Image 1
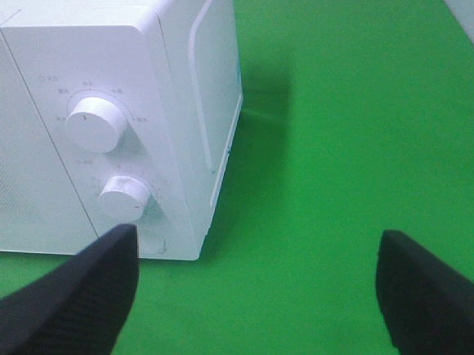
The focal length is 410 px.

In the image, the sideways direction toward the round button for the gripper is left.
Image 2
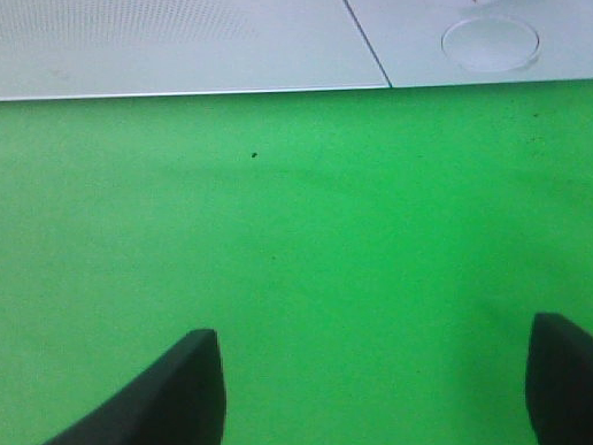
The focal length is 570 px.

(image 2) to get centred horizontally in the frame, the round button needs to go left.
